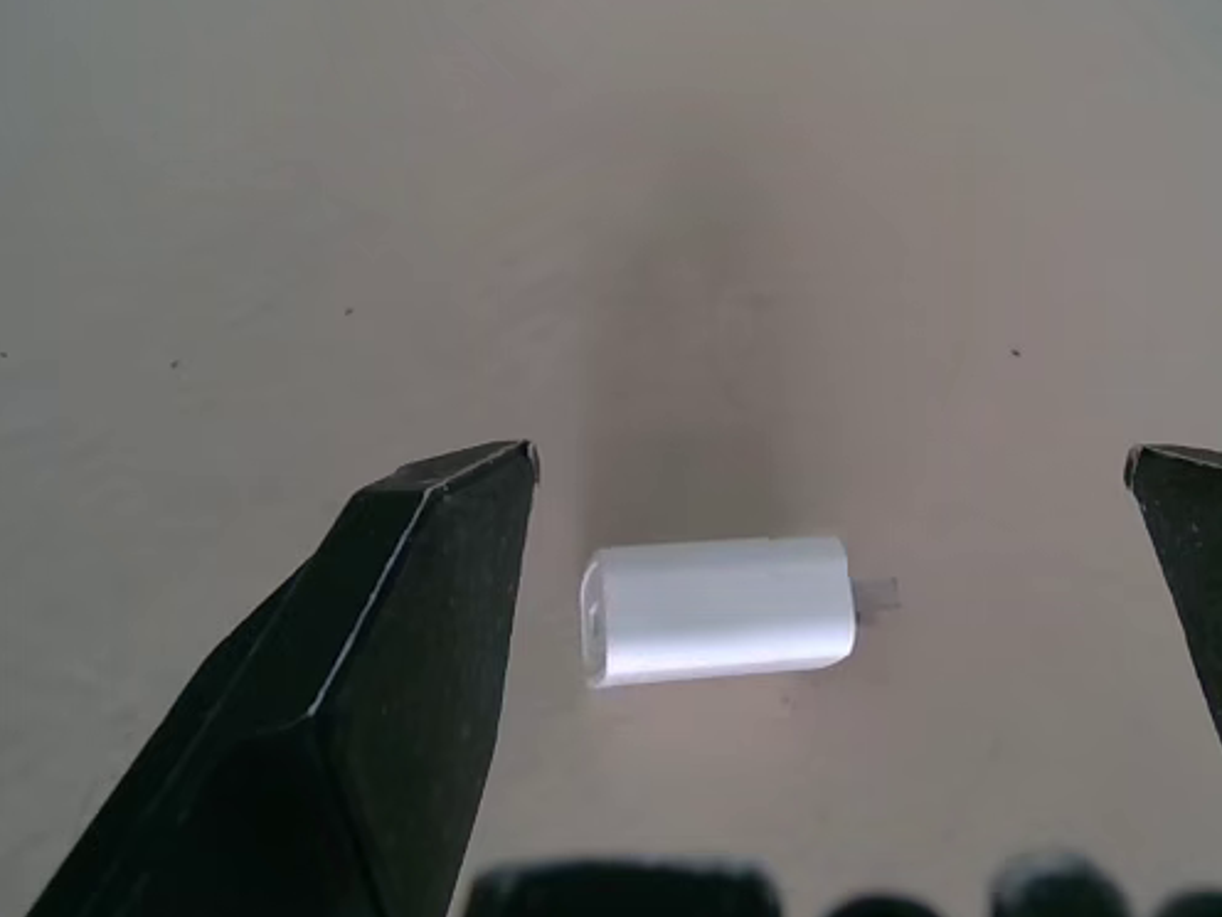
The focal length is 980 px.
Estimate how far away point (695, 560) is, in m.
0.183
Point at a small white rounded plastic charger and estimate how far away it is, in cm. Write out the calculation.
Position in the image: (718, 610)
Edge pixels: (731, 540), (741, 675)
Size in pixels = √((741 - 731)² + (675 - 540)²) = 135 px
Real size ≈ 2.6 cm
Depth = focal length · real size / size in pixels = 980 · 2.6 / 135 = 18.9 cm
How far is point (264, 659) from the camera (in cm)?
6.2
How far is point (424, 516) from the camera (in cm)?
7.4
